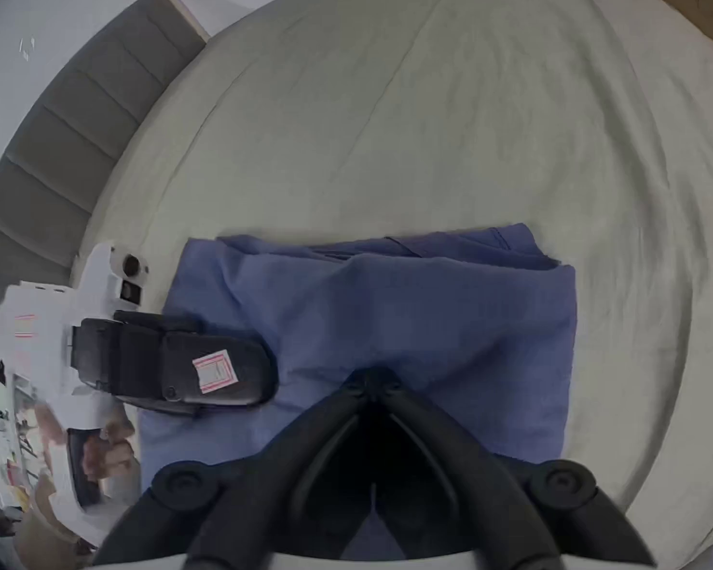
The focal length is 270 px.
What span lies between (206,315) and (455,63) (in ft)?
0.897

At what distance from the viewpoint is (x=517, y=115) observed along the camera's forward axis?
0.440 feet

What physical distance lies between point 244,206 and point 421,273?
0.155 meters

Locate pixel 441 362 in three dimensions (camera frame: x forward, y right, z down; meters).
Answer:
(0.105, 0.034, 0.032)

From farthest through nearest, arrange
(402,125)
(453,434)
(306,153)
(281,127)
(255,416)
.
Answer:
(281,127) > (306,153) > (402,125) > (255,416) > (453,434)

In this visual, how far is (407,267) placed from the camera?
11.9 cm

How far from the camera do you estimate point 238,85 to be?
29.9 cm

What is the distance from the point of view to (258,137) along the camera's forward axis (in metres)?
0.225

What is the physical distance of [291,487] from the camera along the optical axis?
48mm

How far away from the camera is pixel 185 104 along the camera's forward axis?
38.4 cm

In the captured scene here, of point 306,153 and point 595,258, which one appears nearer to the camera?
point 595,258

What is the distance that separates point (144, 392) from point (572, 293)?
0.211 m

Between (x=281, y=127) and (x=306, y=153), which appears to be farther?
(x=281, y=127)

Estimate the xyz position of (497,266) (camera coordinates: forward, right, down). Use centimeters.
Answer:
(11.2, 6.3, -0.7)

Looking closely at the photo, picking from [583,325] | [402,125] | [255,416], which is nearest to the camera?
[583,325]

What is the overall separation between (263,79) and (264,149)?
158 mm

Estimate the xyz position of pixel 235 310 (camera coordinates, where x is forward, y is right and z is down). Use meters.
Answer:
(0.163, -0.077, 0.017)

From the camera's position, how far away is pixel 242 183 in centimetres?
21.0

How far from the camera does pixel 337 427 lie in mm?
71

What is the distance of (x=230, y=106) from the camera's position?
0.921 ft

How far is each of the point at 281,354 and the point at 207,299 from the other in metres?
0.074

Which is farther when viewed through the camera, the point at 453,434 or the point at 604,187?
the point at 604,187

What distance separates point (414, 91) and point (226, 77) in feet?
1.234
